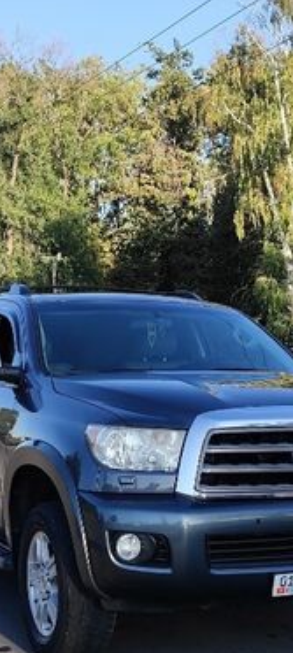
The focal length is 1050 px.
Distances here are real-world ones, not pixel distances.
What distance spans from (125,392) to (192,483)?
63 cm

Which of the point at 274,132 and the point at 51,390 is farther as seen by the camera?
the point at 274,132

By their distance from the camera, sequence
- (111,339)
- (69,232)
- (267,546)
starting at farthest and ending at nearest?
1. (69,232)
2. (111,339)
3. (267,546)

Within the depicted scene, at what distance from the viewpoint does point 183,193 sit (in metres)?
53.6

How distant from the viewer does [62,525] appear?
15.8 feet

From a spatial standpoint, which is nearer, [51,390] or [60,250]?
[51,390]

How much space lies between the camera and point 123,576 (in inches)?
172

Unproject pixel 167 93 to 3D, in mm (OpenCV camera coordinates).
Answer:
(1089, -11965, 55712)

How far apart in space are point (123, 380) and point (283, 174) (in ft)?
118

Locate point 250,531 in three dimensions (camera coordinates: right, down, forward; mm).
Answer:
(444, 874, 4430)

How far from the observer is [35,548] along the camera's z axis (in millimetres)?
5114

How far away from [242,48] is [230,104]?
2122 mm

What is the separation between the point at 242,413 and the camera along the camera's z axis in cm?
461

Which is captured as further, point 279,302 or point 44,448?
point 279,302

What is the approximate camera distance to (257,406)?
4712 millimetres

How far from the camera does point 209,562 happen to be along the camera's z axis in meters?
4.40

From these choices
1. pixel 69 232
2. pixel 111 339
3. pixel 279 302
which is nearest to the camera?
pixel 111 339

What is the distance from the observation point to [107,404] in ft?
15.6

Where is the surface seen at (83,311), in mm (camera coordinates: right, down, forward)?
(-369, -84, 6157)

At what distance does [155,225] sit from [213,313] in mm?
48075

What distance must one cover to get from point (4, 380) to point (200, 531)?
1.81 m

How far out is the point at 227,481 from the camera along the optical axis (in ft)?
14.9

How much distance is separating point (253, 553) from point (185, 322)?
2086 mm
